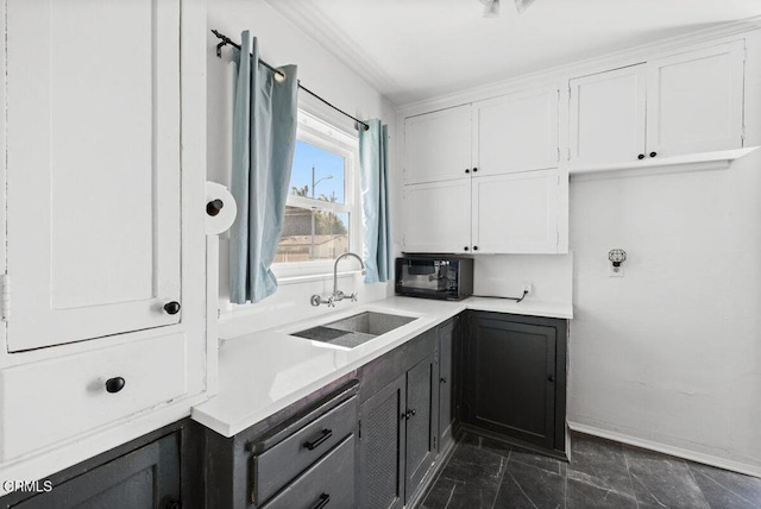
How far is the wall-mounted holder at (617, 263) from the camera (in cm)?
243.0
